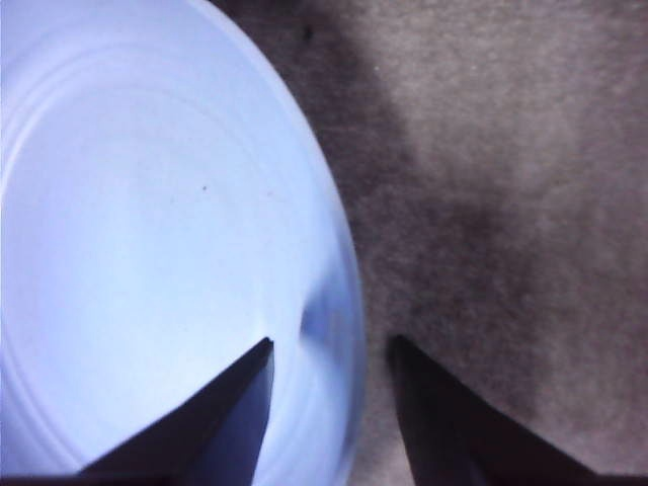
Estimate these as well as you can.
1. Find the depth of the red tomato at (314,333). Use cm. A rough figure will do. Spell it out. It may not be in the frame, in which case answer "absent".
absent
2. Where in the image can you see a plate? It may not be in the frame, in which case answer "absent".
(153,224)
